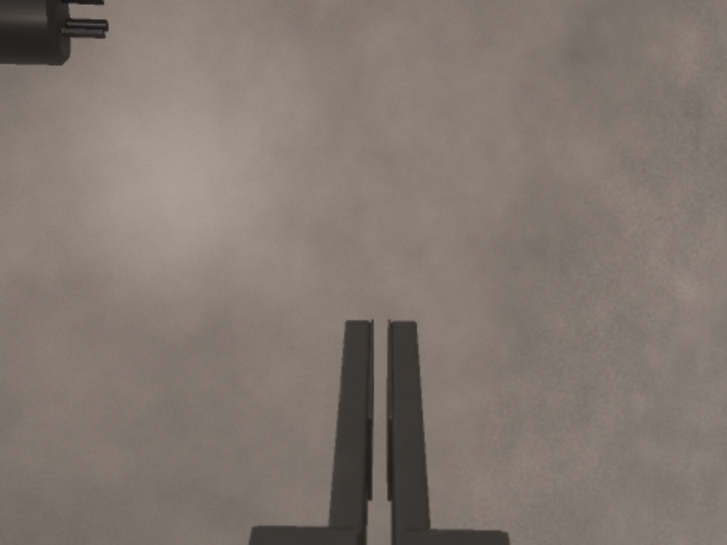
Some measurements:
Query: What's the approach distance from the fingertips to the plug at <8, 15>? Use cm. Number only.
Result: 11.3
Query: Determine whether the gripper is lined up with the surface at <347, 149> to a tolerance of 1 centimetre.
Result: no
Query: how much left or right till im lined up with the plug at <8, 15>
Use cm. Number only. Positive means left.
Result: +13.0
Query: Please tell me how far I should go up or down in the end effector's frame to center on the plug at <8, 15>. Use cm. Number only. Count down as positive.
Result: -5.1
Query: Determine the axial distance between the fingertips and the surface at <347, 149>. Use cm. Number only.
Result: 15.4
